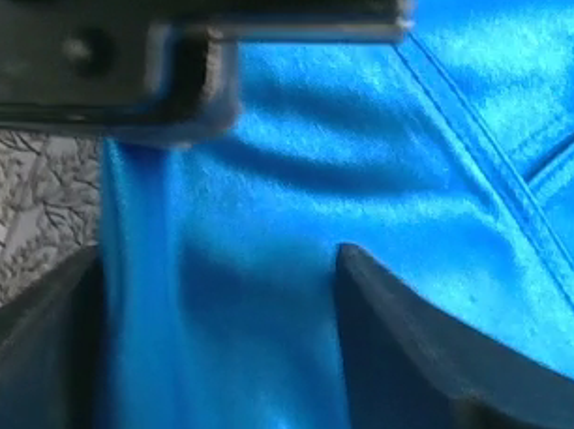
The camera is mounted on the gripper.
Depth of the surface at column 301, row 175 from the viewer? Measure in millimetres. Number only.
154
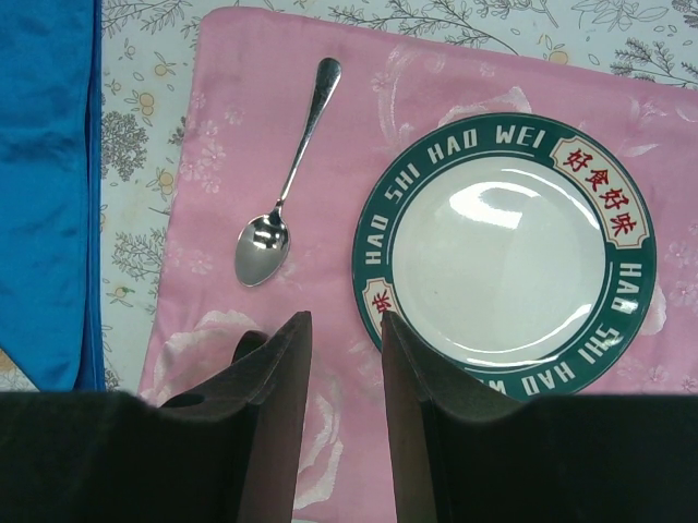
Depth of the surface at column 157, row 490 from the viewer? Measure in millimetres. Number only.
41
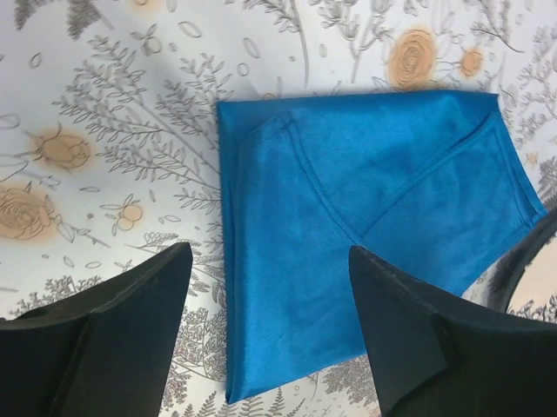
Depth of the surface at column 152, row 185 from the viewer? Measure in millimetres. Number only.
184
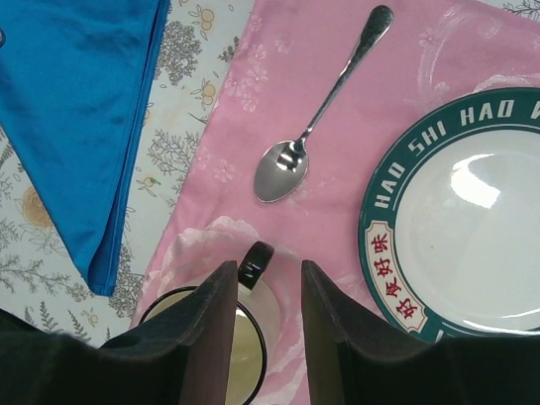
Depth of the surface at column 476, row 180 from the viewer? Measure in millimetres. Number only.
281
